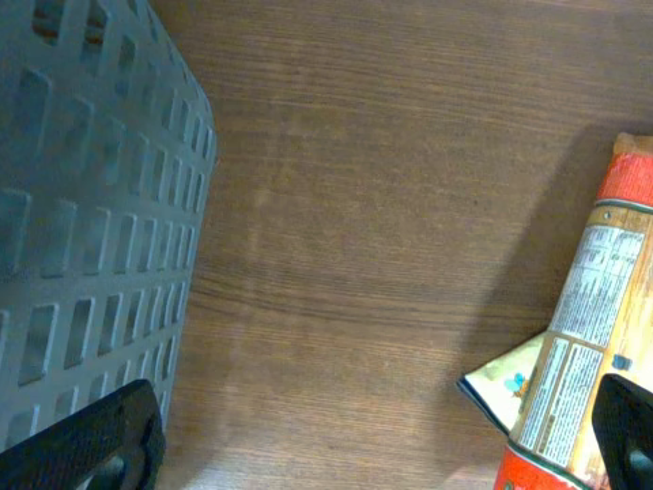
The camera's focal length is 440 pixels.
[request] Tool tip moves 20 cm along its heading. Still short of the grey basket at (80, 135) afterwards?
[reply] no
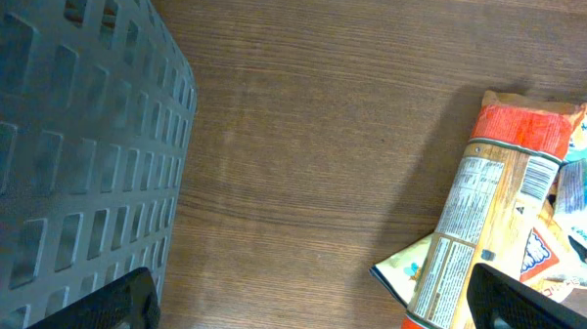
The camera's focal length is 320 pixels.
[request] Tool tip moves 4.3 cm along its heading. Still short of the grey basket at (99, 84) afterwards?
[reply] yes
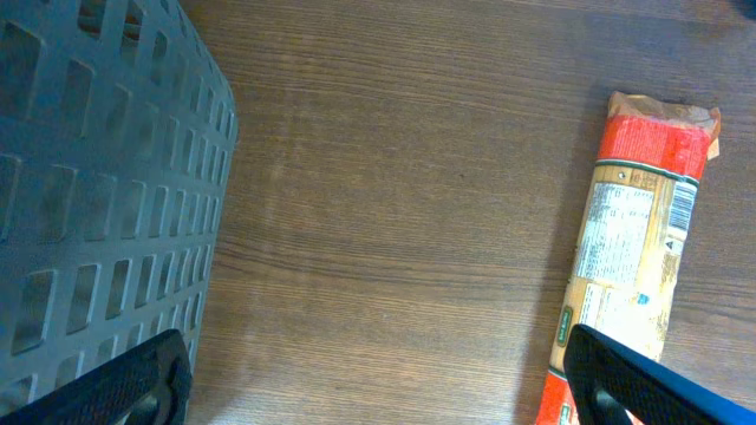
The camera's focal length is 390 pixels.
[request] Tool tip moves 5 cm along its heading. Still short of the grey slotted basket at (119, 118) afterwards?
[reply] yes
